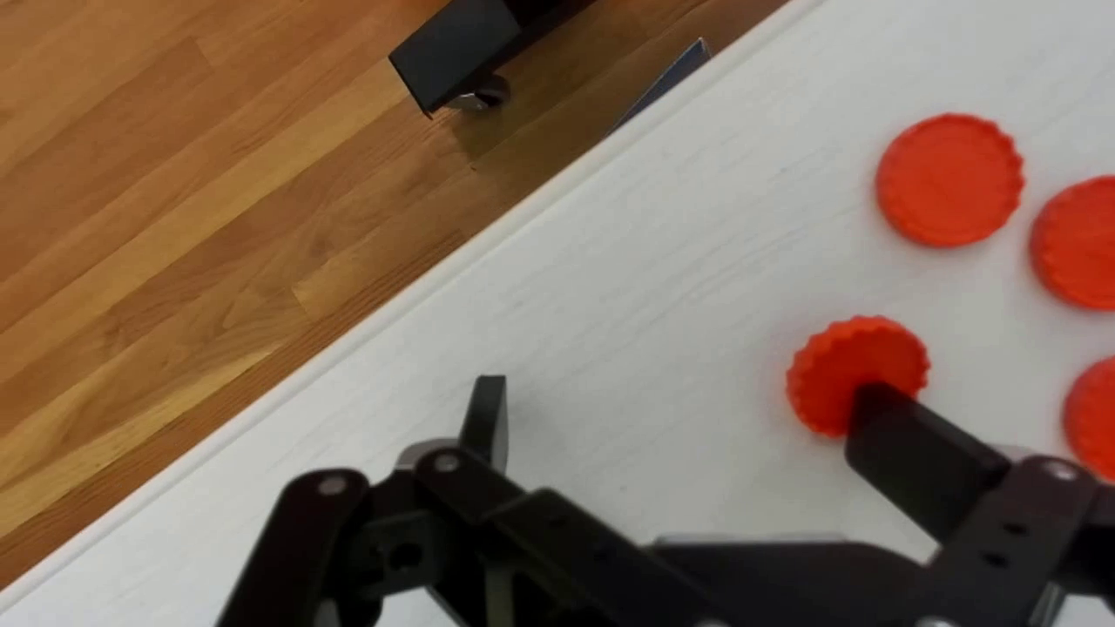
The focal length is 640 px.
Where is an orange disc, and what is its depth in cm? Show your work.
Pixel: (950, 179)
Opposite edges: (949, 113), (949, 247)
Size in the image = 247 - 113 = 134 px
True size: about 3.1 cm
Depth = focal length * true size / size in the image = 640 * 3.1 / 134 = 14.8 cm
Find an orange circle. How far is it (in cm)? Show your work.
Pixel: (825, 371)
Opposite edges: (791, 405), (916, 336)
Size in the image = sqrt((916 - 791)^2 + (405 - 336)^2) = 143 px
True size: about 3.2 cm
Depth = focal length * true size / size in the image = 640 * 3.2 / 143 = 14.3 cm
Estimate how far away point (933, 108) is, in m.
0.153
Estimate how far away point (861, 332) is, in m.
0.149
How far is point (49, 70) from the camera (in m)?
0.858
